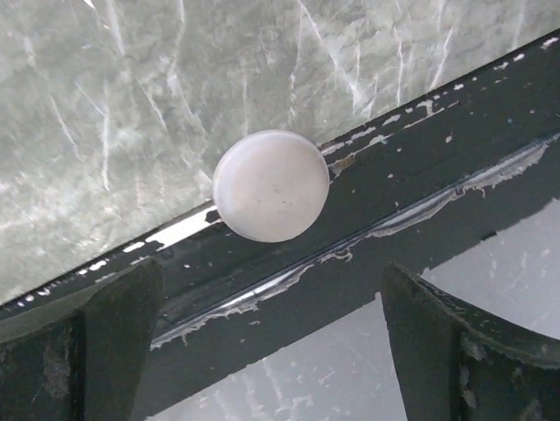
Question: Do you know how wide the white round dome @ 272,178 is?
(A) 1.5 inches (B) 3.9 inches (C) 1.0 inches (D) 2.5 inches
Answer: D

